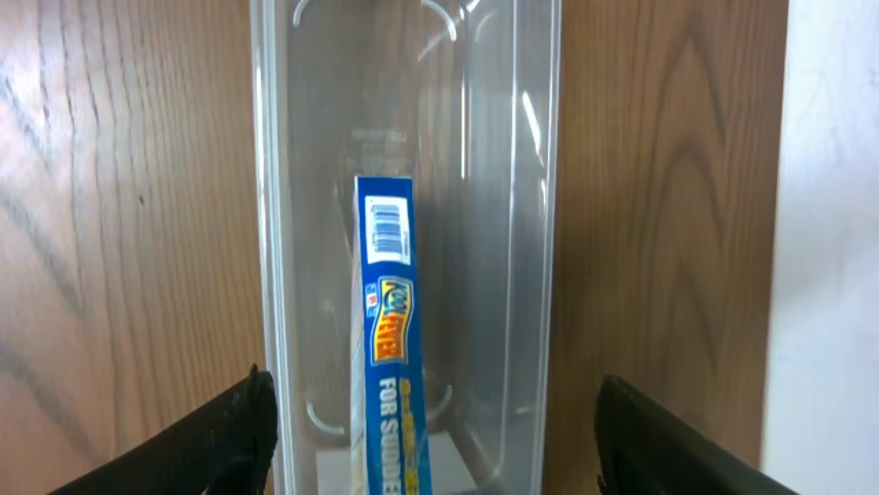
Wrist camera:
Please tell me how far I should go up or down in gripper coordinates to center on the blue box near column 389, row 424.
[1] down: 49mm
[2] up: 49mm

1

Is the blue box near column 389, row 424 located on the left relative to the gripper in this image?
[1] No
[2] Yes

2

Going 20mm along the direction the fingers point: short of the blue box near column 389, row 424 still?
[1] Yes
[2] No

1

